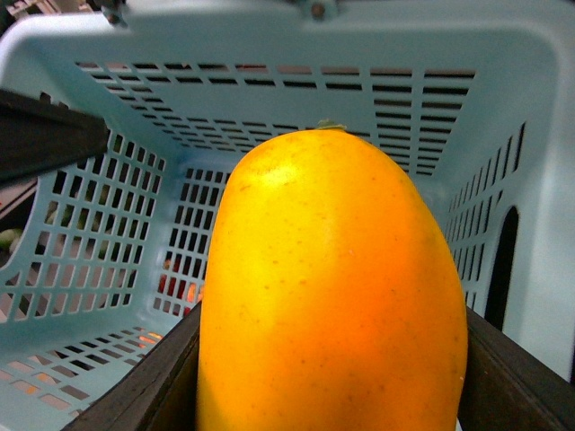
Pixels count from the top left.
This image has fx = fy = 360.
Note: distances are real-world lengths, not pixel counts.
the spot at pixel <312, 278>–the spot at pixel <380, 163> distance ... 0.029m
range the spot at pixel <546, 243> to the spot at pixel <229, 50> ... 0.198m
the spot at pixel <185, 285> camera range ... 0.401m
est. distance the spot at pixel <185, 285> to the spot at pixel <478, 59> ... 0.344m
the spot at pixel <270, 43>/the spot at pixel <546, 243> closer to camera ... the spot at pixel <546, 243>
